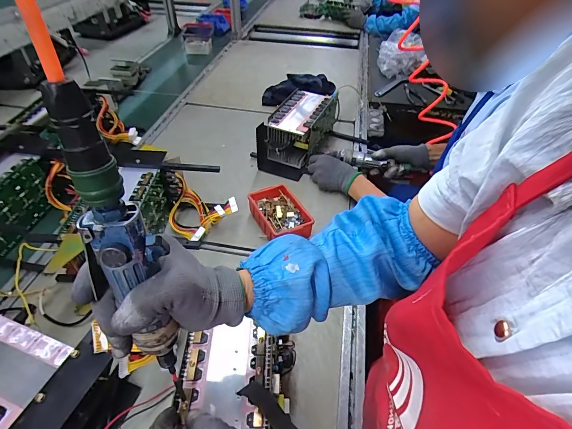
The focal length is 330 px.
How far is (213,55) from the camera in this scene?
5.421ft

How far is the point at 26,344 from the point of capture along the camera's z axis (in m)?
0.432

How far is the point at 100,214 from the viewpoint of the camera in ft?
0.708

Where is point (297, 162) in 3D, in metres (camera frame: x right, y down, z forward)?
(0.031, -0.141, 0.908)

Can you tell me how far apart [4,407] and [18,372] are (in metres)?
0.039

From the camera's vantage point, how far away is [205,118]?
3.731ft

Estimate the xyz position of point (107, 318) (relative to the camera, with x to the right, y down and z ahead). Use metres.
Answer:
(-0.140, 0.082, 0.255)

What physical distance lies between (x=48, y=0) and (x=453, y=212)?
96.6 centimetres

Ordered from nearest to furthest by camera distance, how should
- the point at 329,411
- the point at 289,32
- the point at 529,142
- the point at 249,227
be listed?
the point at 529,142 < the point at 329,411 < the point at 249,227 < the point at 289,32

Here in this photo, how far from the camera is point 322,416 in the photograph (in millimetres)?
494

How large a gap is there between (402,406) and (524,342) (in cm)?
10.9

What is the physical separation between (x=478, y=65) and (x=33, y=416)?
0.911 m

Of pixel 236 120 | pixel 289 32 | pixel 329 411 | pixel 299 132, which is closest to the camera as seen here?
pixel 329 411

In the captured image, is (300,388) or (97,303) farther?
(300,388)

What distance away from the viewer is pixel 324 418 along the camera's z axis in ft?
1.615

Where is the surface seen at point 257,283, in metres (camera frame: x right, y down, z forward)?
(-0.027, 0.063, 0.302)

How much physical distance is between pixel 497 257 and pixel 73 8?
927 mm

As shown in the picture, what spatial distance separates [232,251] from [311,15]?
2082 mm

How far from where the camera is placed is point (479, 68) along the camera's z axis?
682 mm

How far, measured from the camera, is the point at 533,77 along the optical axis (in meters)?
0.227

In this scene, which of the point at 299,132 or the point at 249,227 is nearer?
the point at 249,227

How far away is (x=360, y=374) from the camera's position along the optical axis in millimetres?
531

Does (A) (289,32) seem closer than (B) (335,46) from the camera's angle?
No
